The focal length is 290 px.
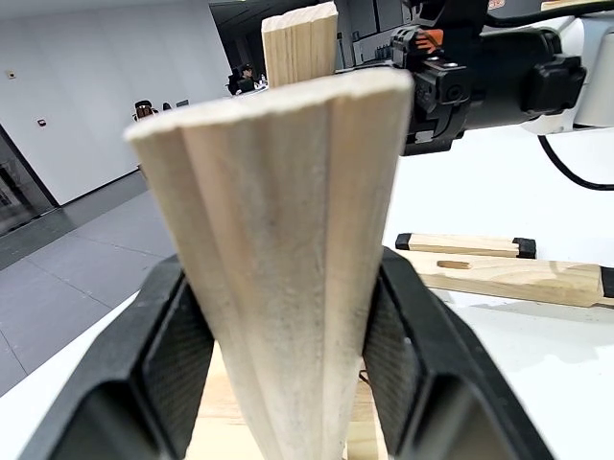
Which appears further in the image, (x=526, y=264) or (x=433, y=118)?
(x=526, y=264)

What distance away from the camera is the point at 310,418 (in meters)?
0.087

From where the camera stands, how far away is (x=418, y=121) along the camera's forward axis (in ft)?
0.485

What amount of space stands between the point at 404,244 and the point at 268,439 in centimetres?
28.5

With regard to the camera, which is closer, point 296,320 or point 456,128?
point 296,320

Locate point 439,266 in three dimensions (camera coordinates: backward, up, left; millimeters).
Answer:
(-299, -27, -139)

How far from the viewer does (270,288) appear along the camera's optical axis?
61 millimetres

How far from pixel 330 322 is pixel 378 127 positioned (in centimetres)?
4.3

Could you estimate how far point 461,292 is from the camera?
0.897 ft

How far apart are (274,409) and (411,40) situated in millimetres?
166

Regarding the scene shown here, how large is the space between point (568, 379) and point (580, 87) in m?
0.177

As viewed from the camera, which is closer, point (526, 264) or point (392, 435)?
point (392, 435)

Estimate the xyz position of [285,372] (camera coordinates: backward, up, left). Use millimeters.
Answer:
(-75, -34, 5)

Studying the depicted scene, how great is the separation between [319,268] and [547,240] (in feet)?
1.129

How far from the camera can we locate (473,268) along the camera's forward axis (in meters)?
0.276

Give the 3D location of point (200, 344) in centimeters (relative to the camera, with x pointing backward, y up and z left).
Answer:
(-6.8, -2.4, 2.4)

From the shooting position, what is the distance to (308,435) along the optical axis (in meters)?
0.091

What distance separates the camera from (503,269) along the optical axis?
0.263 m

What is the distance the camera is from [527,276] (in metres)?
0.249

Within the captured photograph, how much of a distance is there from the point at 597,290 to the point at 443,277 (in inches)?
4.27

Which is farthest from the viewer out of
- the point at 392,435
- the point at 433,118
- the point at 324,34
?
the point at 433,118

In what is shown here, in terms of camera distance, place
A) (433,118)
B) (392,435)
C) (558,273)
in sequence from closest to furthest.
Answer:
(392,435) → (433,118) → (558,273)

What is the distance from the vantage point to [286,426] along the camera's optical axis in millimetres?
88
